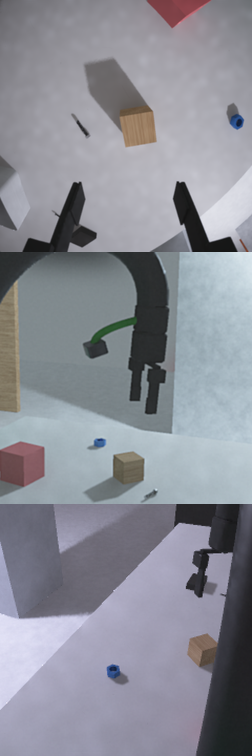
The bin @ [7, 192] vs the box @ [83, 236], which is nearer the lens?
That's the bin.
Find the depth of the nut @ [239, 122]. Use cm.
It's 26.2 cm away.
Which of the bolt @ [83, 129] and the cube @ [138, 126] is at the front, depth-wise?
I'd say the cube.
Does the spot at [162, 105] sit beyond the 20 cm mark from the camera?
yes
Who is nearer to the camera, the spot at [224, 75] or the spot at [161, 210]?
The spot at [224, 75], it seems.
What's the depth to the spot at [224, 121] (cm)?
That's 26.6 cm.
